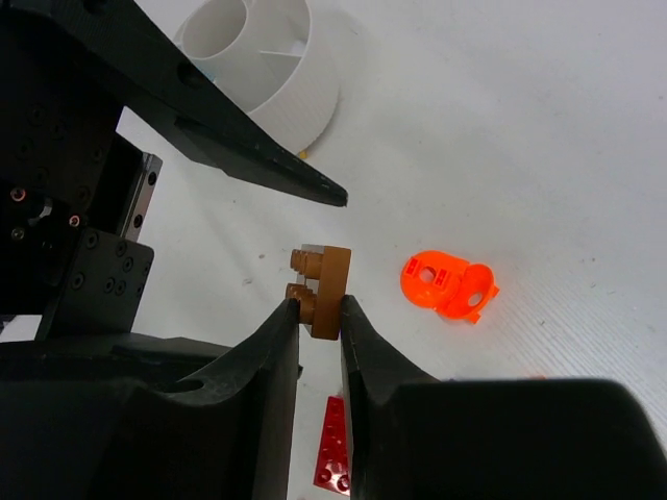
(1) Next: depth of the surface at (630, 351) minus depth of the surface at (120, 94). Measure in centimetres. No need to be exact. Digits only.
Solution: 14
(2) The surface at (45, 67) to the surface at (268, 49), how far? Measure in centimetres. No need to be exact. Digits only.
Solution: 25
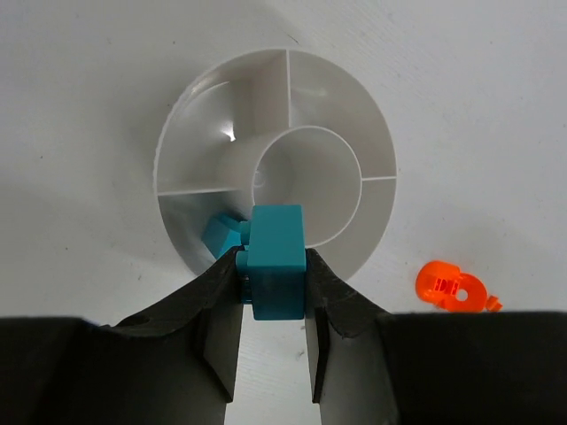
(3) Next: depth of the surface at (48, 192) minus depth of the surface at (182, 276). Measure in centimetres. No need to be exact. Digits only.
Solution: -4
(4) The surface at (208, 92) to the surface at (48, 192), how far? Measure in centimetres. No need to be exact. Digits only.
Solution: 13
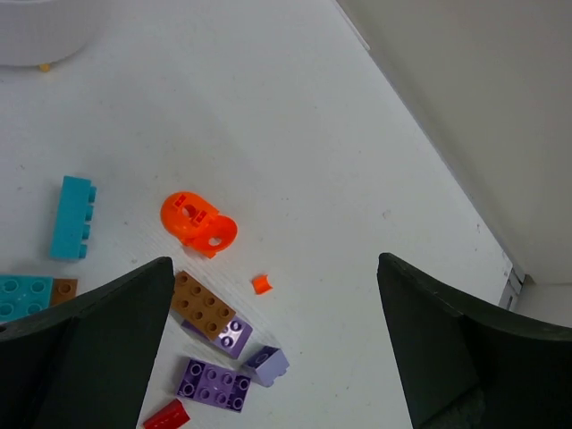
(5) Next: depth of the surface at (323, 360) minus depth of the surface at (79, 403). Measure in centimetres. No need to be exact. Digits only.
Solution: 31
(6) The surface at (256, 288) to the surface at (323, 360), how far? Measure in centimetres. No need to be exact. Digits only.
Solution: 12
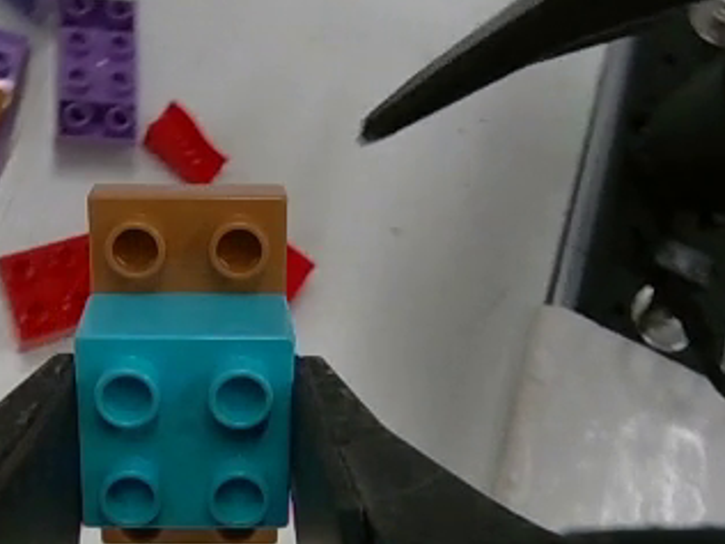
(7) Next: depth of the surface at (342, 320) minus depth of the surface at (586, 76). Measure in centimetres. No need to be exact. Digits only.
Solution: -9
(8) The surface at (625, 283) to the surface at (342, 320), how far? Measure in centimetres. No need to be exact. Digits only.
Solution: 14
